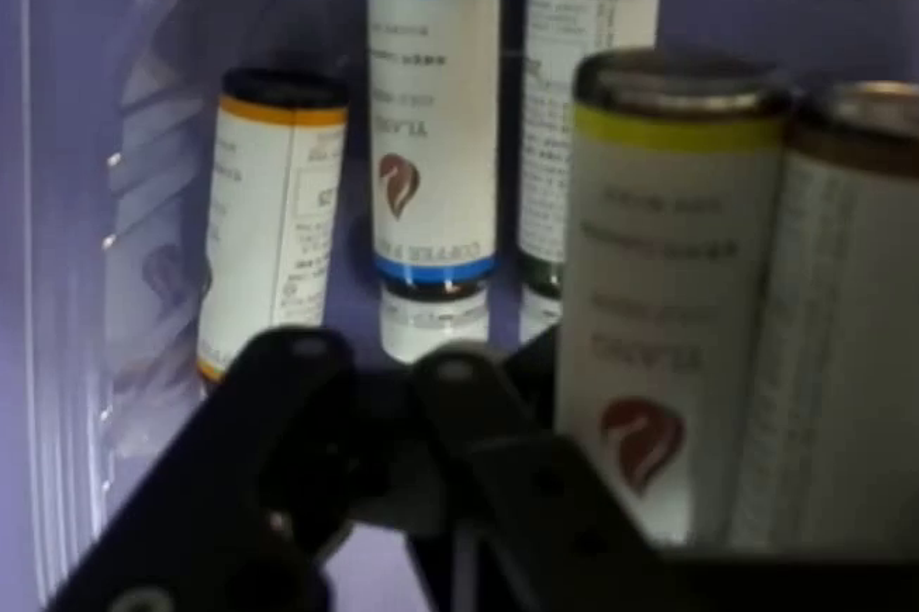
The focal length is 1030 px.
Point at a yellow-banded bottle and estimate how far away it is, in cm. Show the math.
Pixel: (663, 260)
Edges: (565, 283), (759, 308)
Size in pixels = √((759 − 565)² + (308 − 283)²) = 196 px
Actual size ≈ 2.1 cm
Depth = focal length × actual size ÷ size in pixels = 1030 × 2.1 ÷ 196 = 11.0 cm
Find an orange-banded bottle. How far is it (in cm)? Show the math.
Pixel: (275, 217)
Edges: (208, 223), (333, 237)
Size in pixels = √((333 − 208)² + (237 − 223)²) = 126 px
Actual size ≈ 2.3 cm
Depth = focal length × actual size ÷ size in pixels = 1030 × 2.3 ÷ 126 = 18.8 cm
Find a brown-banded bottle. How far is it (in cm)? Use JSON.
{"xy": [895, 303], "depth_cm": 10.2}
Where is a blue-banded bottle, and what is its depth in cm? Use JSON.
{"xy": [434, 120], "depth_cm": 18.2}
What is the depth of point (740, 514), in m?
0.116
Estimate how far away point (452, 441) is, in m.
0.111
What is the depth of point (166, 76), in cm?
20.4
